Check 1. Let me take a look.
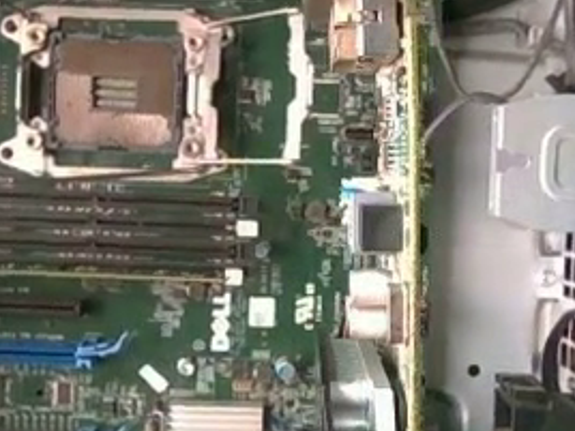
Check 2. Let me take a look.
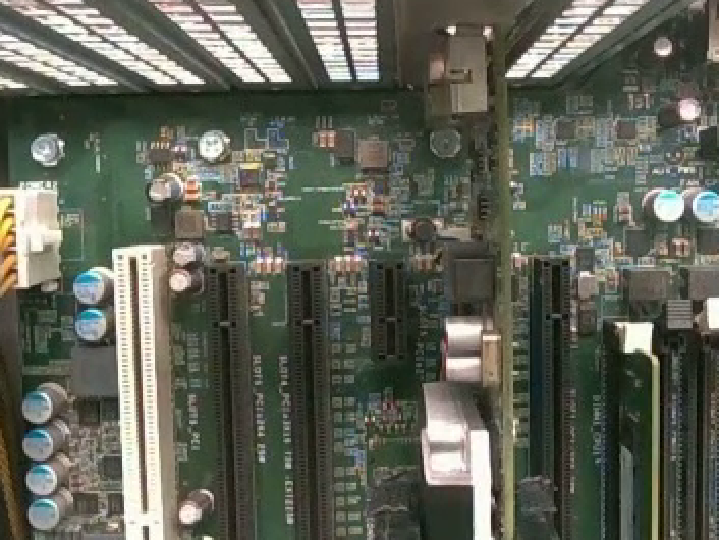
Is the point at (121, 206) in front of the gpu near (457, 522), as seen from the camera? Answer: No.
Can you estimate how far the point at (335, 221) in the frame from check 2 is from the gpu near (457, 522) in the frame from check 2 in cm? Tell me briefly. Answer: roughly 9.6 centimeters
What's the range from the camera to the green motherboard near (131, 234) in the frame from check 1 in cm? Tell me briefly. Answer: It's roughly 37.8 centimeters from the lens.
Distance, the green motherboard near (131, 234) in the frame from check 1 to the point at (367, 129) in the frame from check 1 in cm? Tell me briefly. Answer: Around 11.4 centimeters, point to point.
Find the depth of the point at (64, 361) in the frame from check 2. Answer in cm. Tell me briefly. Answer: 21.1 centimeters or so.
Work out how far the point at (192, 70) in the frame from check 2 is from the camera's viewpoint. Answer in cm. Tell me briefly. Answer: 17.2 centimeters from the camera.
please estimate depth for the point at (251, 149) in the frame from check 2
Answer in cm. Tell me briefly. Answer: Close to 20.5 centimeters.
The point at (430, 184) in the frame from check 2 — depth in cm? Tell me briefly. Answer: Its depth is about 20.4 centimeters.
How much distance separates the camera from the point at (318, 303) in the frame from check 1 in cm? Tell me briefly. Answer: It's 38.0 centimeters away.
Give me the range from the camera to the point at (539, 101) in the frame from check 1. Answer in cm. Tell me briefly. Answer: It's roughly 29.7 centimeters from the lens.
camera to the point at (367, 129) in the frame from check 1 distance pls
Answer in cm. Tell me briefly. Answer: About 36.8 centimeters from the camera.
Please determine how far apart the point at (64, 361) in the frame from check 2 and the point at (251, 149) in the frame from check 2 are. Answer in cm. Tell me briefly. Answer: I'd say 7.3 centimeters.
